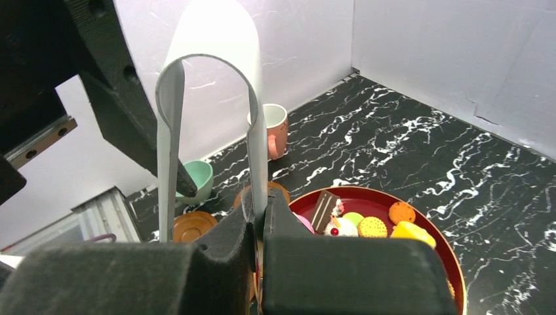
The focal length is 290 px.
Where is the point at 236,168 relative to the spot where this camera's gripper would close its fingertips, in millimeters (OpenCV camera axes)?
(-86, 1, 483)

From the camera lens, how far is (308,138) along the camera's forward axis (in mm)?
678

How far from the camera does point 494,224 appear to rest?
0.472 metres

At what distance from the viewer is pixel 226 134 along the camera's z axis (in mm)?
734

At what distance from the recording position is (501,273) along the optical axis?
41.8cm

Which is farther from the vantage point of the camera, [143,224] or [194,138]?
[194,138]

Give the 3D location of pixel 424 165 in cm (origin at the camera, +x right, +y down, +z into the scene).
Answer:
(29.9, 1.0, 57.9)

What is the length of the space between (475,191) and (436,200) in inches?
3.01

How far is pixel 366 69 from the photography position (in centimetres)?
85.0

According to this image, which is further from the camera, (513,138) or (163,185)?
(513,138)

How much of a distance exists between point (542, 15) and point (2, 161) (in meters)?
0.735

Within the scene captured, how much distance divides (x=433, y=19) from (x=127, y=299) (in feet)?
2.554

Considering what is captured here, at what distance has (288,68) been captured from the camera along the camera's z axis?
0.745m

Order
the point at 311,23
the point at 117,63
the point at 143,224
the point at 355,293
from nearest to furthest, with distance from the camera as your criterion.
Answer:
1. the point at 355,293
2. the point at 117,63
3. the point at 143,224
4. the point at 311,23

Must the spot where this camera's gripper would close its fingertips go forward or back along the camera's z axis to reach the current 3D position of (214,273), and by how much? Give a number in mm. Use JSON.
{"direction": "back", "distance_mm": 103}

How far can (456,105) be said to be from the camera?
0.678 metres

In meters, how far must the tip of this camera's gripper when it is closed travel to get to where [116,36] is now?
0.103

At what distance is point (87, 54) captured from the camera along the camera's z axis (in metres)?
0.125

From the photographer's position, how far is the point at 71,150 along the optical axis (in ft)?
1.752

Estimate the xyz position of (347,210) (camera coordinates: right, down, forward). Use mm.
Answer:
(125, 92, 520)

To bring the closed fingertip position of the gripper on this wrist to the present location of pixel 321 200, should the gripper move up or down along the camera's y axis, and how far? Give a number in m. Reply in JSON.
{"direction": "down", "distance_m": 0.053}

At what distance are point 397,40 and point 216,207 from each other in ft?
1.994

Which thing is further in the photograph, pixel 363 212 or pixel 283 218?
pixel 363 212

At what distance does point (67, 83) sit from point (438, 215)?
674 mm

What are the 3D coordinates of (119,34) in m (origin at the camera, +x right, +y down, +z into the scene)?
(-0.075, -0.059, 0.132)

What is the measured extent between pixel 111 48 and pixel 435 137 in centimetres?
65.7

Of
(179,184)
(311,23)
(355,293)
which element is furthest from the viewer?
(311,23)
